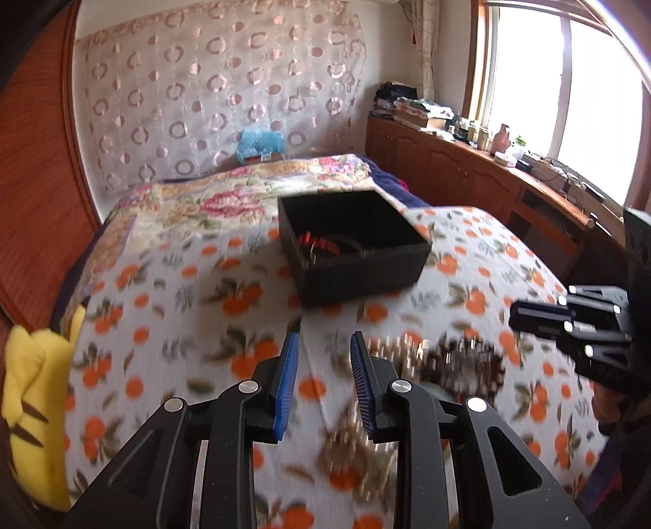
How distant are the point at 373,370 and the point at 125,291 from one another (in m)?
0.295

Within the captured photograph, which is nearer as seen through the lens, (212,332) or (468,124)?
(212,332)

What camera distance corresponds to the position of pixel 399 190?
1165mm

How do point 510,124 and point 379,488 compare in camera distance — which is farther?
point 510,124

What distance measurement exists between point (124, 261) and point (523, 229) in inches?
71.10

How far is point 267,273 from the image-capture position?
0.873 ft

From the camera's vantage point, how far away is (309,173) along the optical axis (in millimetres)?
1244

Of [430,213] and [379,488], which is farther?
[430,213]

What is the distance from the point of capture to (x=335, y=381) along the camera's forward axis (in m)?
0.183

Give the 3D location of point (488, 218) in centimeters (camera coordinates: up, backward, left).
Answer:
(11.5, -41.1, -32.4)

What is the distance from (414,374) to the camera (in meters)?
0.181

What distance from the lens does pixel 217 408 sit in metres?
0.063

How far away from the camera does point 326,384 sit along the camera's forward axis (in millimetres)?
181

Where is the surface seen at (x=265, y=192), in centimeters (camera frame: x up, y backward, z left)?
(38.3, -106.8, 26.9)

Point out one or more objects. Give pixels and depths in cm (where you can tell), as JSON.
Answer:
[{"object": "red cord bracelet", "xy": [320, 243]}, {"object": "yellow plush toy", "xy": [32, 386]}, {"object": "black open box", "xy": [358, 252]}, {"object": "floral quilt", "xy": [228, 200], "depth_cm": 100.7}]

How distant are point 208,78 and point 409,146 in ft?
5.260

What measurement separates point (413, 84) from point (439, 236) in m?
2.223

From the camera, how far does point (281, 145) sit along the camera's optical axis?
5.752ft
